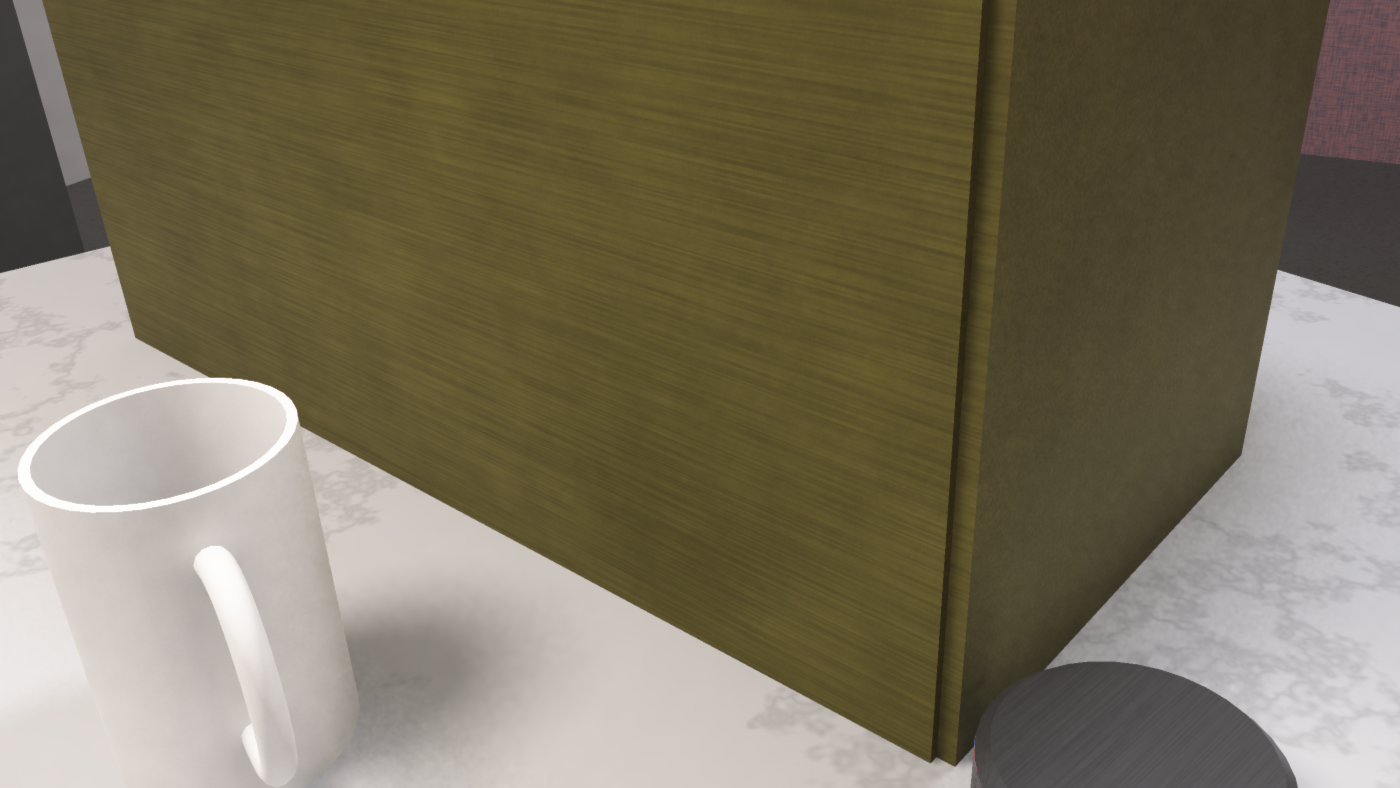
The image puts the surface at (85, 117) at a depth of 0.62 m.
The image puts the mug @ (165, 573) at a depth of 0.34 m.
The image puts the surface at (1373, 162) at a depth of 3.04 m.
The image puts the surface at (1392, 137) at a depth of 3.00 m.
